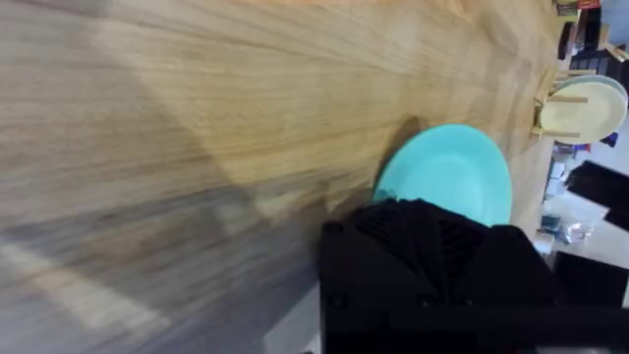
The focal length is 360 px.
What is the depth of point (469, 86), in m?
0.304
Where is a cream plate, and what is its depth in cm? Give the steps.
Pixel: (580, 106)
Endpoints: (583, 83), (583, 143)
Span in the image = 143 − 83 = 60 px
True span ≈ 10.7 cm
Distance = focal length × true span / span in the image = 360 × 10.7 / 60 = 64.2 cm
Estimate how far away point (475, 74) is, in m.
0.311
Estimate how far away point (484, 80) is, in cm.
33.7
